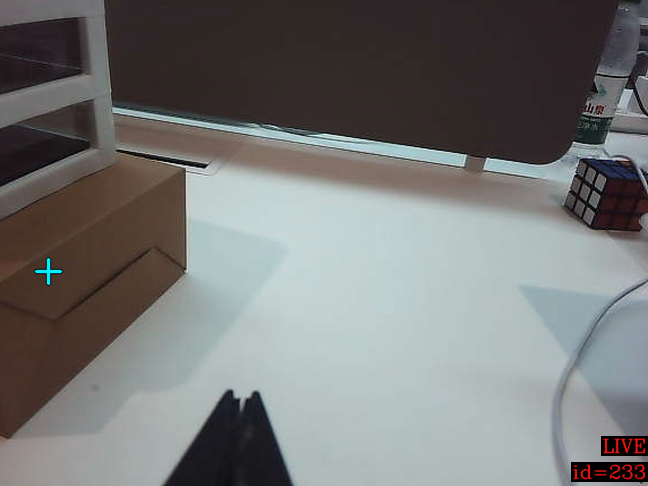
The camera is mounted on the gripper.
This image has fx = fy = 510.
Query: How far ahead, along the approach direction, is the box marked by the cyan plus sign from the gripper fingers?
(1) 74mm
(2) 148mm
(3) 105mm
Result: 2
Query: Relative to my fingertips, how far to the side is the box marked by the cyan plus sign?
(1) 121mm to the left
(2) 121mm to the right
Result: 1
